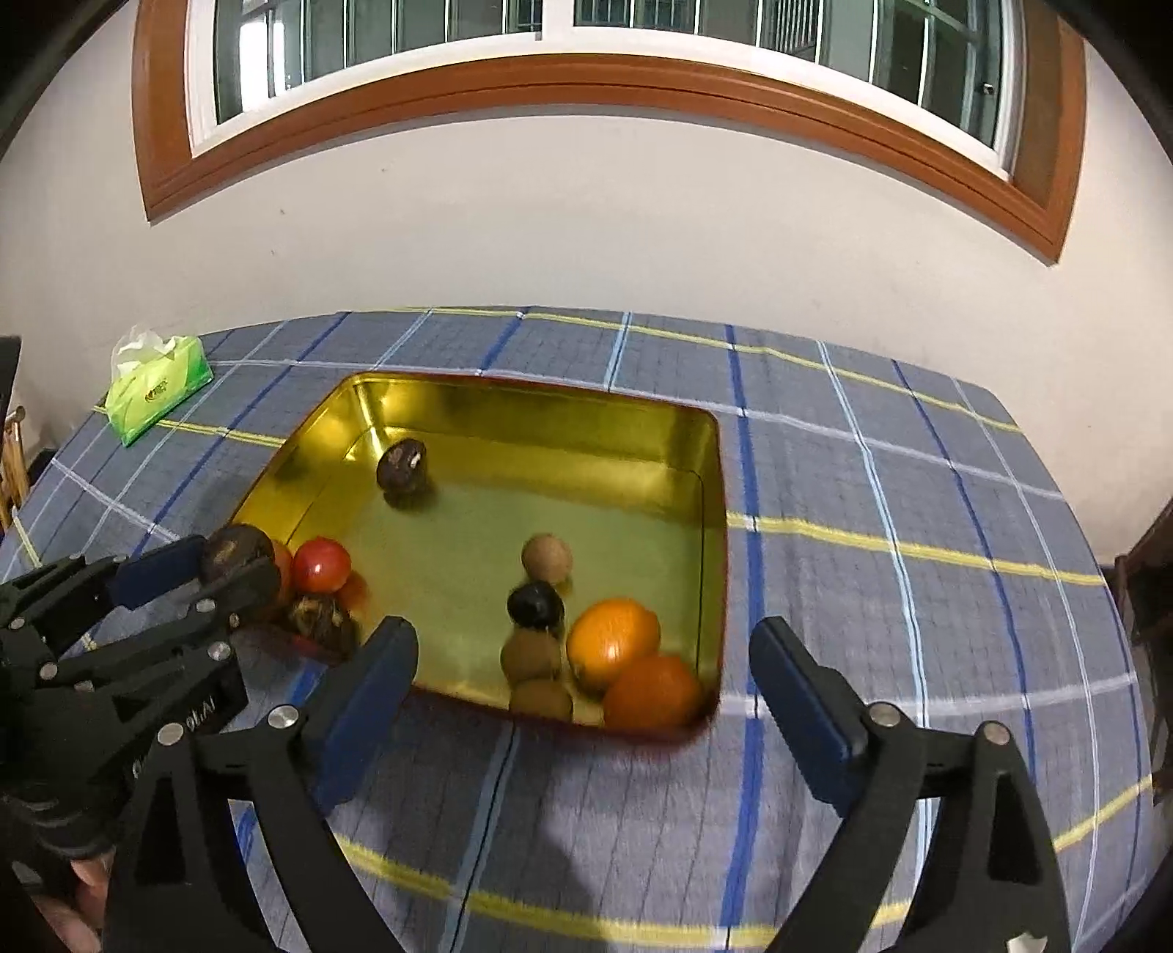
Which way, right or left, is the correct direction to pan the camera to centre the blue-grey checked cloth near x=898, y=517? right
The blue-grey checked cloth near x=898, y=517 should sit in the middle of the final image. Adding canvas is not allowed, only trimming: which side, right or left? left
